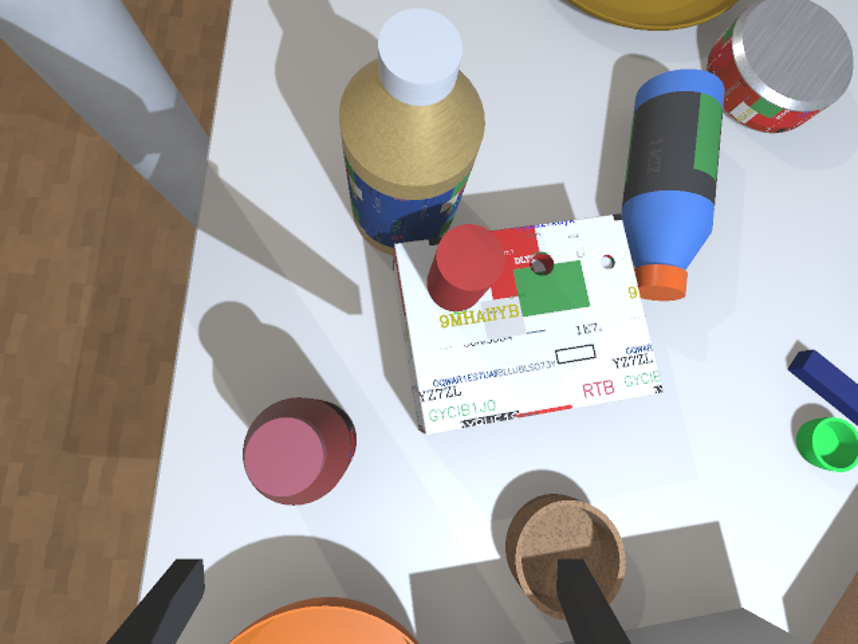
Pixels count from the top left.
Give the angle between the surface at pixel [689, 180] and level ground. roughly 3 deg
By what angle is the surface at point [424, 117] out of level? roughly 57 deg
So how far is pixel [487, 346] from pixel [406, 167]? roughly 10 centimetres
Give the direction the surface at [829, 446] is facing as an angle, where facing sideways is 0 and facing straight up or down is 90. roughly 90 deg
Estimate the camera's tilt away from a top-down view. roughly 11 deg
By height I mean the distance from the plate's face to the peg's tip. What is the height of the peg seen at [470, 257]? roughly 5 centimetres
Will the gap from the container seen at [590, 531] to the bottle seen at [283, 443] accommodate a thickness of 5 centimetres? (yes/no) yes
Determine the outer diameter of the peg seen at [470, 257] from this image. roughly 3 centimetres
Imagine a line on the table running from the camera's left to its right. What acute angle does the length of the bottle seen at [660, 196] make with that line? roughly 79 deg
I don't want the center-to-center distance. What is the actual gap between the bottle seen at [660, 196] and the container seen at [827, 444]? roughly 12 centimetres
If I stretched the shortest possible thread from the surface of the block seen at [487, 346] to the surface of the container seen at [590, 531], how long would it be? roughly 5 centimetres
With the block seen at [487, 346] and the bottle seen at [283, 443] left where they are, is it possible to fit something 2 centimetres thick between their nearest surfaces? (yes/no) yes
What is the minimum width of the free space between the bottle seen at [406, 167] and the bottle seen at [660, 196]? roughly 10 centimetres
